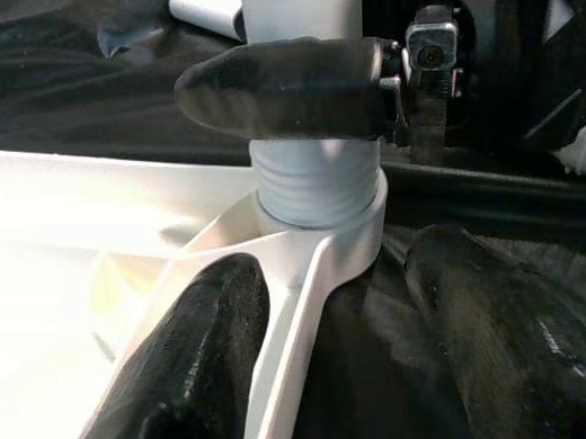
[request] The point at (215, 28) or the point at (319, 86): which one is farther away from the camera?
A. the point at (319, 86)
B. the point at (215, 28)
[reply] B
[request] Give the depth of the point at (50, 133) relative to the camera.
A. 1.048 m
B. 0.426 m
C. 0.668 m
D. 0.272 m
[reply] D
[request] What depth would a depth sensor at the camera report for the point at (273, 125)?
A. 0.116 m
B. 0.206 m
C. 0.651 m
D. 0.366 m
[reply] A
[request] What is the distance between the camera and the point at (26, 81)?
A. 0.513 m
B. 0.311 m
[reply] B
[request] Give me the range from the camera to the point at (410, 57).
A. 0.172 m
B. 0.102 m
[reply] B
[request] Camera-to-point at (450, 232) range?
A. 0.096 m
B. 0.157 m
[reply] A
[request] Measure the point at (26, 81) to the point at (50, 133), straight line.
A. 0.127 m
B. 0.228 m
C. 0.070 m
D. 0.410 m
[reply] C
